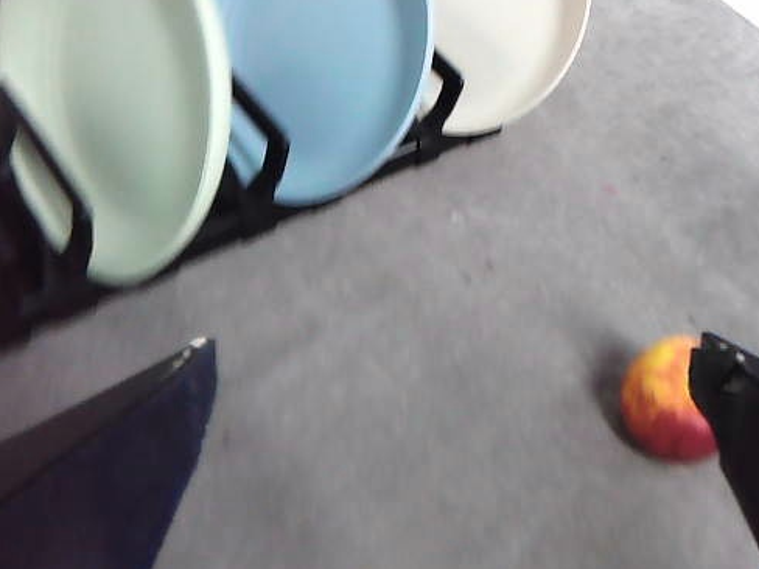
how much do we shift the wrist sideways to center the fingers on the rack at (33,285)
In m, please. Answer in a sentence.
It comes to 0.230 m to the left.

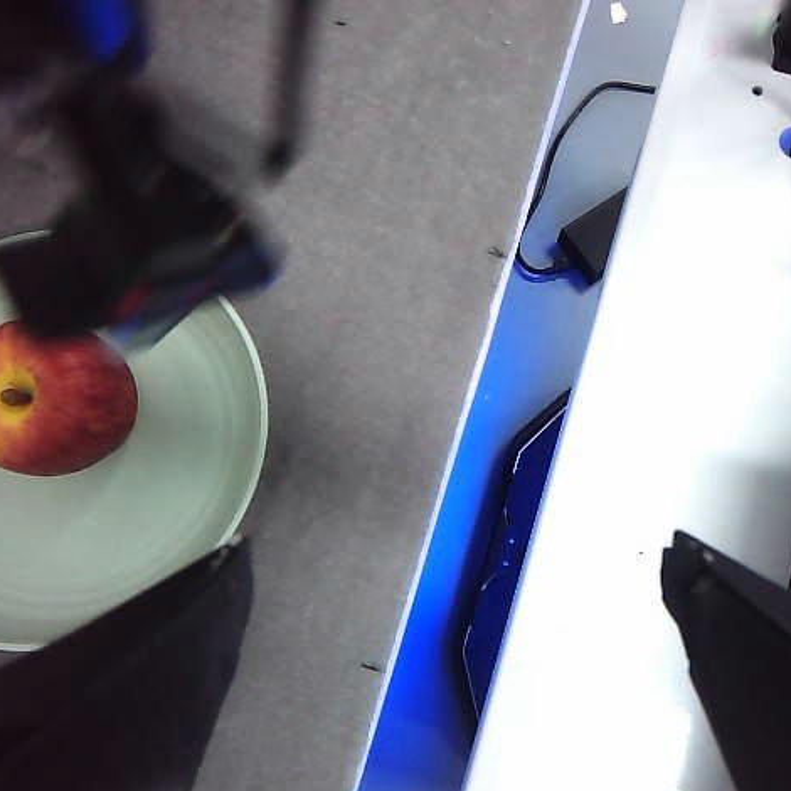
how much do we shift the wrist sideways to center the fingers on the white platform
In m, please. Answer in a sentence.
It comes to 0.168 m to the right.

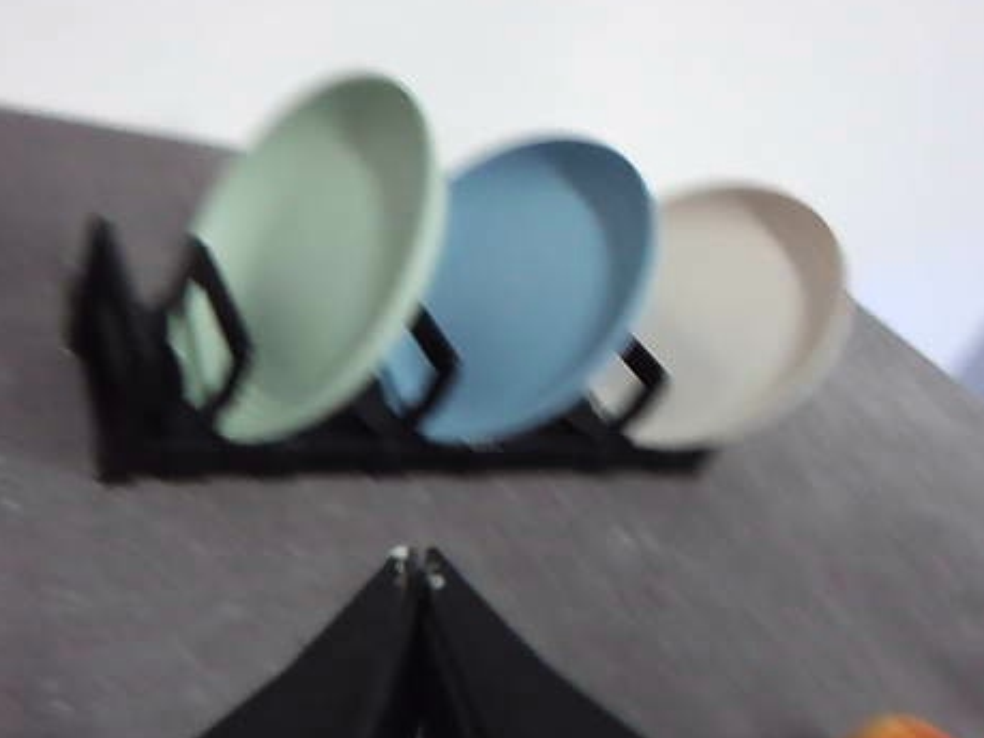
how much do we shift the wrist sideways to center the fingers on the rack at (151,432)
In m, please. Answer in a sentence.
It comes to 0.127 m to the left.

